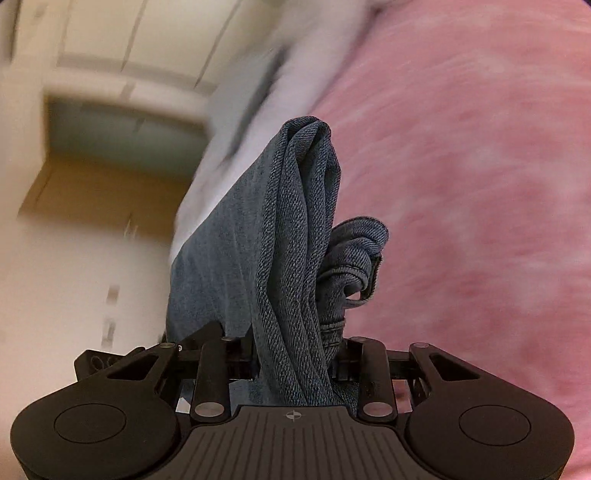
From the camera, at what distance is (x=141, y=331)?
6.409 feet

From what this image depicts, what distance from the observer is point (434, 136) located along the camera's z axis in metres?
0.380

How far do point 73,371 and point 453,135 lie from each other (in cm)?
243.3

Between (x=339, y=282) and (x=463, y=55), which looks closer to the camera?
(x=339, y=282)

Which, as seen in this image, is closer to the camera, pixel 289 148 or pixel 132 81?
pixel 289 148

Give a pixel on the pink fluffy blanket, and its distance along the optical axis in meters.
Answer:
(486, 166), 0.299 meters

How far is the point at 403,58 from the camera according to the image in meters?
0.448

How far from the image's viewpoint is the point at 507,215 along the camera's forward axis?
265 mm

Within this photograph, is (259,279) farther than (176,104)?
No

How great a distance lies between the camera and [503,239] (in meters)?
0.265

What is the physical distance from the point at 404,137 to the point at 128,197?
2737 mm

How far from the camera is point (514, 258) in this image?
24.8cm

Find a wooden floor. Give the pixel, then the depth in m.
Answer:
(102,185), 2.379 m

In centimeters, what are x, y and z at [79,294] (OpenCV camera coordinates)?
(-174.7, 40.9, 179.6)

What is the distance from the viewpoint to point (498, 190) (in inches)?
11.00

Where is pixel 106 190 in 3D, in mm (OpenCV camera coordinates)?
(-1866, -517, 2371)

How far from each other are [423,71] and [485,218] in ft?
0.966

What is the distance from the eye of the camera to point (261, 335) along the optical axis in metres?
0.091

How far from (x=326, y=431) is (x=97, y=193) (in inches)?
119.13
